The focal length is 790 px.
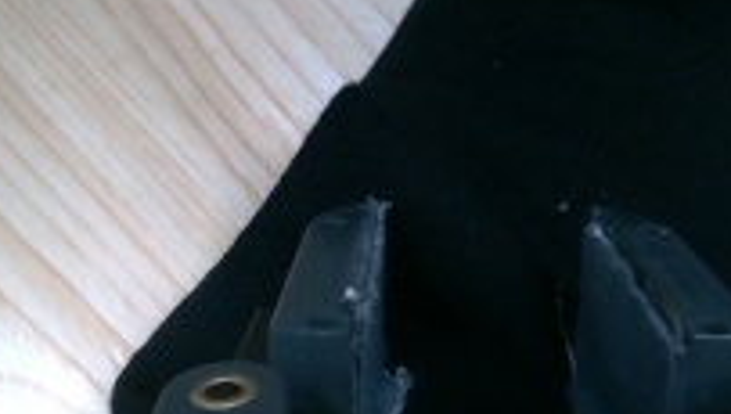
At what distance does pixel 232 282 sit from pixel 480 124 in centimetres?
4.4

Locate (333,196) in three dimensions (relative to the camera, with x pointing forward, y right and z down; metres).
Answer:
(0.108, -0.004, -0.001)

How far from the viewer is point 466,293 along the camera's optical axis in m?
0.099

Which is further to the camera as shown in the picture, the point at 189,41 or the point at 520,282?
the point at 189,41

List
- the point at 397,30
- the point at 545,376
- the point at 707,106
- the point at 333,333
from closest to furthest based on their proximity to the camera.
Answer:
1. the point at 333,333
2. the point at 545,376
3. the point at 707,106
4. the point at 397,30

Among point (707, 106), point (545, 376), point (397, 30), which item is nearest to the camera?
point (545, 376)

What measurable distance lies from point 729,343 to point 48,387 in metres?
0.089

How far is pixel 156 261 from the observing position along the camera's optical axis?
0.121 meters

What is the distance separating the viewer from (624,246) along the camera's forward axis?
3.27 inches

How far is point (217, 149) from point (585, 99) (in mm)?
59

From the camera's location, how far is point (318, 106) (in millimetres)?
134

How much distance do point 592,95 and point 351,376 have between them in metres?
0.070

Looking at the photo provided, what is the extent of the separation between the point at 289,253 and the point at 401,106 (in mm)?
31

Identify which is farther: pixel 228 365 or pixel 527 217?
pixel 527 217

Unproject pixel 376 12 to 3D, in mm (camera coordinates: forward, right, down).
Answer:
(145, 2, -35)

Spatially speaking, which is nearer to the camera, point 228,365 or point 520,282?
point 228,365

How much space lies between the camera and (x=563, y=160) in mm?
112

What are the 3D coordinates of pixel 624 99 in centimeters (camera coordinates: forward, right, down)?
(11.9, 4.0, -1.7)

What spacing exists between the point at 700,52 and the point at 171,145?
0.288ft

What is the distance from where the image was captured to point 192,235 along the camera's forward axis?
123 millimetres

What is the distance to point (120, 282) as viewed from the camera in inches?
4.68

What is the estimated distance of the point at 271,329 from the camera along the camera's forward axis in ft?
0.231

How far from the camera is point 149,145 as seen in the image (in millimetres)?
132
